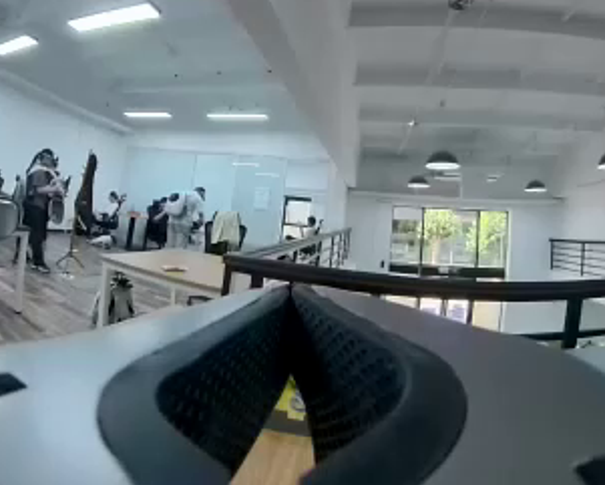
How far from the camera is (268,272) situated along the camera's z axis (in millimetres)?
1372

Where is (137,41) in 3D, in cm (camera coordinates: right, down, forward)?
(-283.7, -318.3, 390.4)

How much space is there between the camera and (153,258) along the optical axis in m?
2.178

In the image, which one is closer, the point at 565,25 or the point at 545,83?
the point at 565,25

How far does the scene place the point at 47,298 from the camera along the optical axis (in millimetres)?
2744

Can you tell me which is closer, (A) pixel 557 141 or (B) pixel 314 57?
(B) pixel 314 57

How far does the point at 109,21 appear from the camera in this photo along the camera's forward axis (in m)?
2.111

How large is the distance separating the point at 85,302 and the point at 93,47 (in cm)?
457.7

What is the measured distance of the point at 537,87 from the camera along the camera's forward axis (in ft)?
12.373

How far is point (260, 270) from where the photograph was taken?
1379 mm

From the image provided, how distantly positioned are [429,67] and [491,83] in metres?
1.077

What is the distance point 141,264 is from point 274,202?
4.567 meters

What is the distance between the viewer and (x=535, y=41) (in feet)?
9.474

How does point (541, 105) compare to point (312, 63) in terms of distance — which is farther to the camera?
point (541, 105)

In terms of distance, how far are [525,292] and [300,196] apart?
5.585 metres

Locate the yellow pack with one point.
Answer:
[288,397]

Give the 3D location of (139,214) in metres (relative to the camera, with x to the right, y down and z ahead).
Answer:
(-3.652, -0.471, 6.421)

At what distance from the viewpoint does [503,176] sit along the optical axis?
19.561ft
